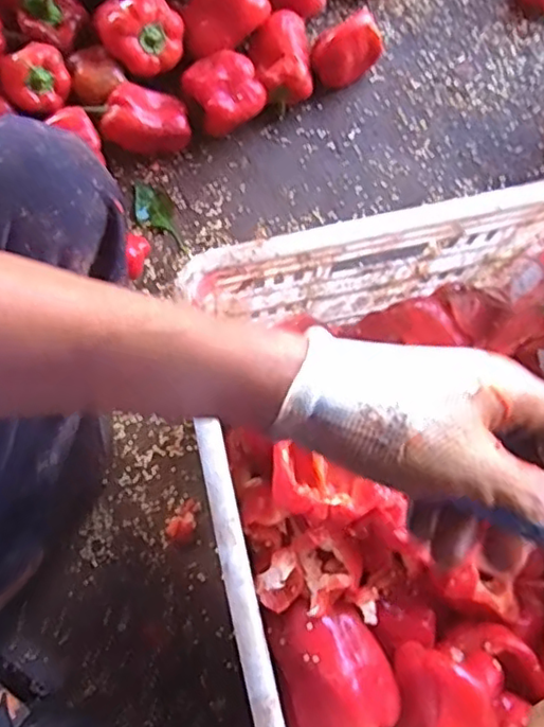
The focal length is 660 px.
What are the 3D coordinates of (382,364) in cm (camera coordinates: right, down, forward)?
(4.7, 0.0, 29.2)

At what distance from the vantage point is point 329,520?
0.516 meters

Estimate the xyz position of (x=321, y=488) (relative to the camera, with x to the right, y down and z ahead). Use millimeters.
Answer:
(37, 99, 529)

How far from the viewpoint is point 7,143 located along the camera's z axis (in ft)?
1.145

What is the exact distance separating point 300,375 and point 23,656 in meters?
0.554

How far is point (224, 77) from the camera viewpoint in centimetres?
78.9

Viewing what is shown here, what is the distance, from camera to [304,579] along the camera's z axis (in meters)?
0.557

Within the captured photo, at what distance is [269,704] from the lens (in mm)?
418

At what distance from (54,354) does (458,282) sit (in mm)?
461

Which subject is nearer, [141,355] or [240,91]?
[141,355]

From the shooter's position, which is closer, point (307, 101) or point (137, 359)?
point (137, 359)

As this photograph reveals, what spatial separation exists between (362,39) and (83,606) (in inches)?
29.22

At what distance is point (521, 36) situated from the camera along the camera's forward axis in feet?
2.988

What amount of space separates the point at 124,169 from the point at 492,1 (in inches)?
22.02

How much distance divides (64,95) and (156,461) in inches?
18.14

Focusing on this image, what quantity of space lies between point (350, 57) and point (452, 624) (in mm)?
651

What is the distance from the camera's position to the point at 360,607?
0.564 m

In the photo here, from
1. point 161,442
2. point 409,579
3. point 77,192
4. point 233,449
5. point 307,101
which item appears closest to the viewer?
point 77,192

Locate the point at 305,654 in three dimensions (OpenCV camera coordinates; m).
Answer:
(0.026, 0.238, 0.547)

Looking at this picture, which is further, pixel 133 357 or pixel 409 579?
pixel 409 579

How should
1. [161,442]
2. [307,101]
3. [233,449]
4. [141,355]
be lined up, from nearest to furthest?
[141,355] < [233,449] < [161,442] < [307,101]

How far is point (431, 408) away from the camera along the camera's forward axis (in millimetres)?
278

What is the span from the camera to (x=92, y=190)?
1.172ft
